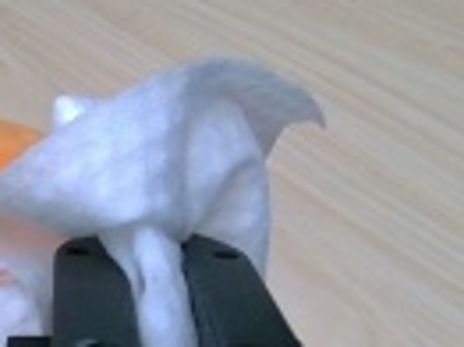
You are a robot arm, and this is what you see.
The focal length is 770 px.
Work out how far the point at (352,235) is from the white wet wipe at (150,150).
Close to 19.1 cm.
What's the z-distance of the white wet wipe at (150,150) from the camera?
10.7 cm, roughly.
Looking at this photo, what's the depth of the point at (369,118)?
34.4 cm or so.
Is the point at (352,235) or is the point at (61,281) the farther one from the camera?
The point at (352,235) lies farther out.
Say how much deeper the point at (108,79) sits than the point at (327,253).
Estimated 7.1 cm.
